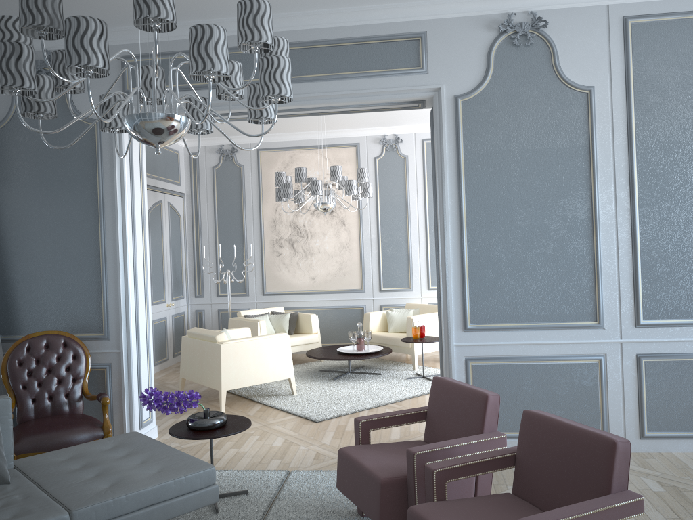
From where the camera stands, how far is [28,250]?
3.99 metres

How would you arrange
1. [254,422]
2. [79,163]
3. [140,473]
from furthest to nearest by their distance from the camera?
[254,422] → [79,163] → [140,473]

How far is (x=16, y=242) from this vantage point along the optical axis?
3997mm

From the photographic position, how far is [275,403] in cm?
499

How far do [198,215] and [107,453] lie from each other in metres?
5.09

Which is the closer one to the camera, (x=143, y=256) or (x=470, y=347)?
(x=470, y=347)

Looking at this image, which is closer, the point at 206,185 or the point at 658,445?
the point at 658,445

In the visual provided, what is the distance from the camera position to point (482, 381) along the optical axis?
365 centimetres

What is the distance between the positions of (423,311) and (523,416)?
14.8ft

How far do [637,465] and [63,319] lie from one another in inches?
143

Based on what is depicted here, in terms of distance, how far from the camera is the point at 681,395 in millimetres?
3524

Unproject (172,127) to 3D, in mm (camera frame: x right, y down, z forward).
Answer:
(-597, -417, 2055)

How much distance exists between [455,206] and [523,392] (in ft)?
3.94

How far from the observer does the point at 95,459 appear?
8.85 feet

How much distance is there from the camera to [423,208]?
24.0 feet

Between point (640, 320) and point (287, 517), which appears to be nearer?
point (287, 517)

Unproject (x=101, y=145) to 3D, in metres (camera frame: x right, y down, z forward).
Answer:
(-1.60, -0.68, 3.93)

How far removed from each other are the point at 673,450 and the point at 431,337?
2.58m

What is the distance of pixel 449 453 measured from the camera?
7.87 ft

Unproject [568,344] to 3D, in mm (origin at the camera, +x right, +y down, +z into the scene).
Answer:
(1329, 572, 3597)

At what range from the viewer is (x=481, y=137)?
3654 mm

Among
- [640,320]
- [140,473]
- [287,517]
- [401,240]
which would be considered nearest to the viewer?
[140,473]

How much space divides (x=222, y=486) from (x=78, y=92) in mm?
2129
